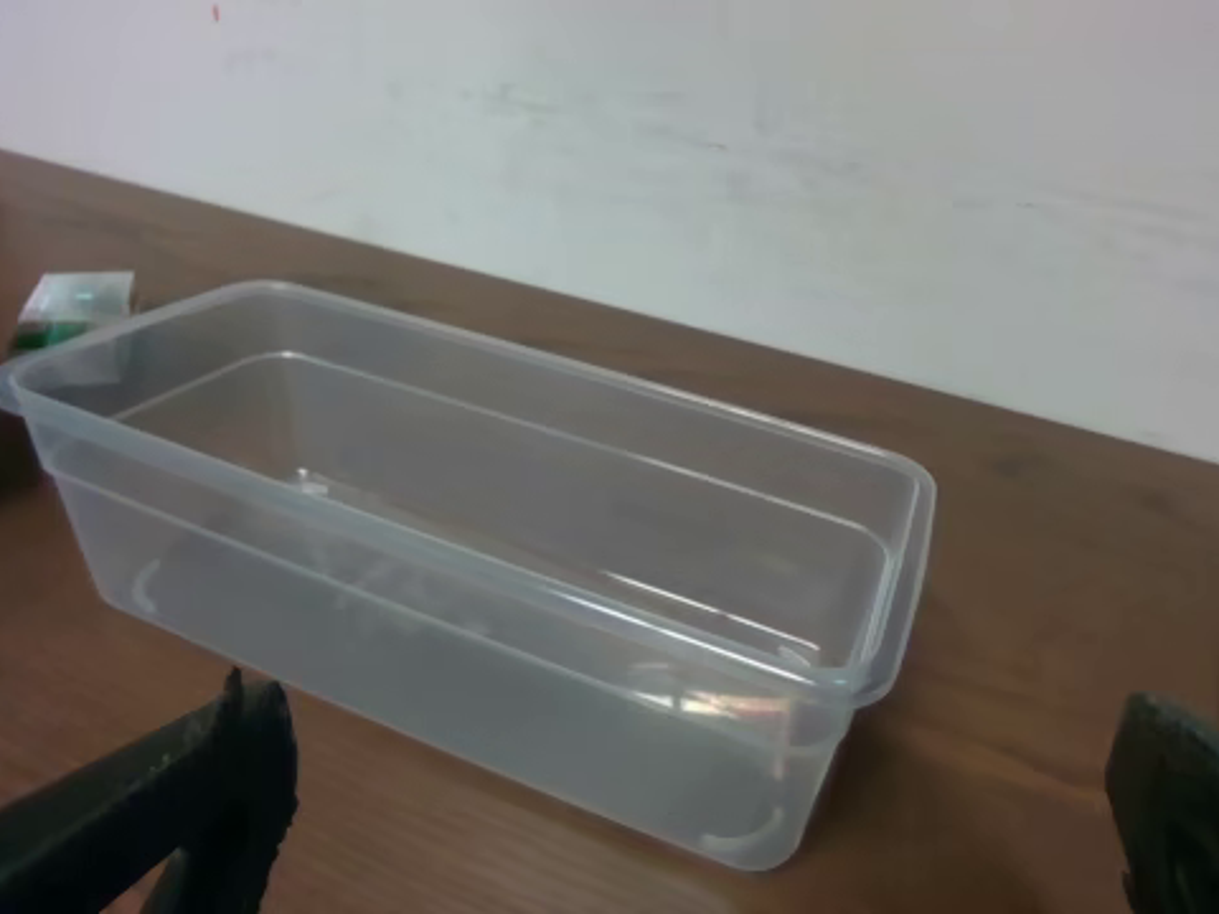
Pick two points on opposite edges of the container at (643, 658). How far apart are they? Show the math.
Real span ≈ 15.5 cm
Opposite edges: (384, 722), (498, 340)
Span in the image = √((498 − 384)² + (722 − 340)²) = 399 px
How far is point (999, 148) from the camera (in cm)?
51.6
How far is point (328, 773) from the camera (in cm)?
27.4
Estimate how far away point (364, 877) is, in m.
0.24
